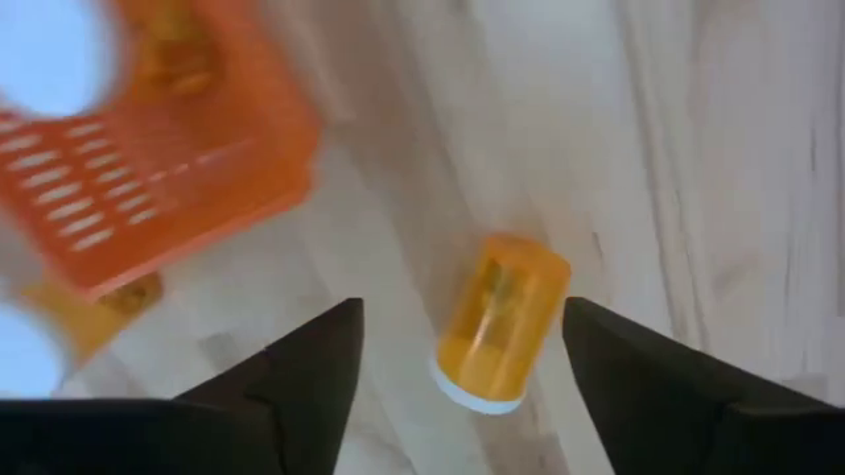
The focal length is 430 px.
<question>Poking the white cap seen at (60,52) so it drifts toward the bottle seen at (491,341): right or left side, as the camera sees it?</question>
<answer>left</answer>
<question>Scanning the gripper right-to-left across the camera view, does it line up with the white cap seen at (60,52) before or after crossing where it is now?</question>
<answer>after</answer>
